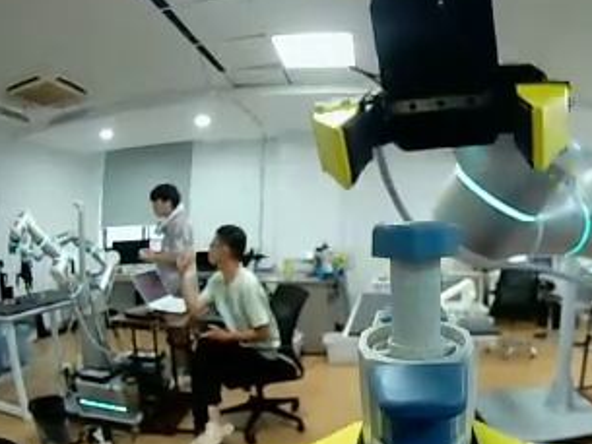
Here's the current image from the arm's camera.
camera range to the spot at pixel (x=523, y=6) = 204.8 centimetres
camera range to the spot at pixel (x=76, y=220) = 555.2 centimetres
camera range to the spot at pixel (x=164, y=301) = 257.4 centimetres
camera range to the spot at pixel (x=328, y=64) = 328.5 centimetres
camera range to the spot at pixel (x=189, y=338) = 283.0 centimetres
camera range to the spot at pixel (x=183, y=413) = 252.4 centimetres
